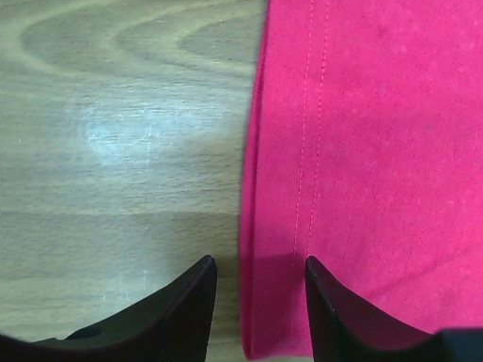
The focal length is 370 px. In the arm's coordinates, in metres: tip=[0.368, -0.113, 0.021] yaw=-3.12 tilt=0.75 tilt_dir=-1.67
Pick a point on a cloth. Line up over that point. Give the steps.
Cloth: pixel (410, 141)
Spot straight below the gripper: (257, 262)
Gap right in the image ≈ 0.064 m
Gap up in the image ≈ 0.050 m
Image right, in the arm's axes = (cos(yaw), sin(yaw)) = (cos(-3.12), sin(-3.12)) = (-1.000, -0.022)
Image up, in the arm's axes = (-sin(yaw), cos(yaw)) = (0.022, -1.000)
Move = gap right × image right + gap up × image up = 0.064 × (-1.000, -0.022) + 0.050 × (0.022, -1.000) = (-0.063, -0.051) m
Target = tip + move = (0.368, -0.113) + (-0.063, -0.051) = (0.305, -0.164) m
Distance to move = √((-0.063)² + (-0.051)²) = 0.081 m
Already lined up (within 0.02 m)? 0.081 ≥ 0.02, so no
